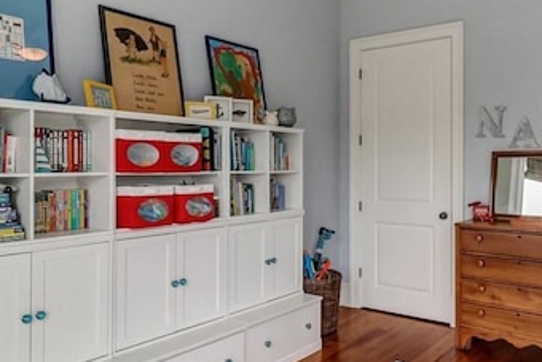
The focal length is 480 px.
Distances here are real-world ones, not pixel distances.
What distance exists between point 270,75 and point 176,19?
2.69 ft

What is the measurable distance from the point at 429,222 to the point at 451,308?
68 cm

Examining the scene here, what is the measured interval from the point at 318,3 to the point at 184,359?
9.54 ft

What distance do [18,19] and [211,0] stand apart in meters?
1.17

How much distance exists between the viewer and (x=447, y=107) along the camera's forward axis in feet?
11.4

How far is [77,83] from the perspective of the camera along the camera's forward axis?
8.67ft

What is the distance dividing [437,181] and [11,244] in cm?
270

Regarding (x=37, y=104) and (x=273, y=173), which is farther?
(x=273, y=173)

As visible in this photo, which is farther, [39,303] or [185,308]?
[185,308]

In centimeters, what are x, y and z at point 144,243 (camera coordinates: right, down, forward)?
(-59, 30, 249)

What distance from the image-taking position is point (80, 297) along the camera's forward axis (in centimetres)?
229

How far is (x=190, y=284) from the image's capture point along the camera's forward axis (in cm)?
267

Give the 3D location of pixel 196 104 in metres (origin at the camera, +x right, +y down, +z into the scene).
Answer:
(-0.41, -0.45, 2.94)

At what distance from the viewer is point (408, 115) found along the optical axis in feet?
12.2

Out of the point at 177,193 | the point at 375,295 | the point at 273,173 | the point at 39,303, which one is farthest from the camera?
the point at 375,295

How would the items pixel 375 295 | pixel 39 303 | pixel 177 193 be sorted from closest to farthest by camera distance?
1. pixel 39 303
2. pixel 177 193
3. pixel 375 295

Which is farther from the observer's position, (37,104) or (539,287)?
(539,287)

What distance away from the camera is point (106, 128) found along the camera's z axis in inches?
95.5

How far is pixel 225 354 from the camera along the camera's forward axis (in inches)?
104

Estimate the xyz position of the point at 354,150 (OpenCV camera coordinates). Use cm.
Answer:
(74, -26, 406)

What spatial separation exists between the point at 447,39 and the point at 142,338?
2865 millimetres

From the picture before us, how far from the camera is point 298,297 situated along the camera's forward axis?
3.22m

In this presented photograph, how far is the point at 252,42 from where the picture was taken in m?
3.48
